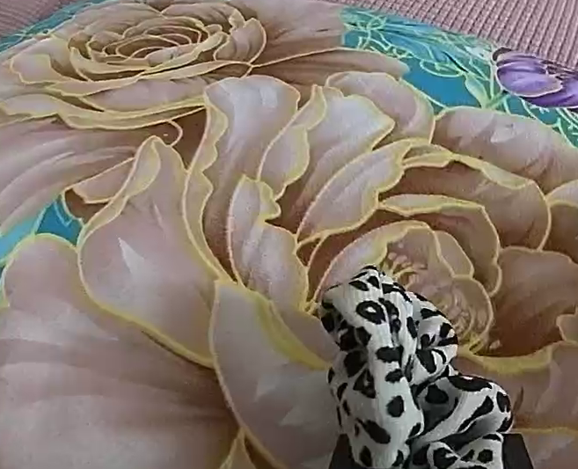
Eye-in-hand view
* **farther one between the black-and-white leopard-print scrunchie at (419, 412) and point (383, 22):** point (383, 22)
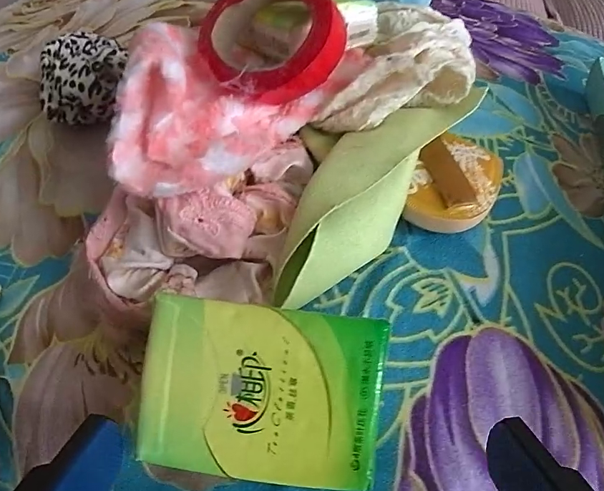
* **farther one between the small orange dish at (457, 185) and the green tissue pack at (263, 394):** small orange dish
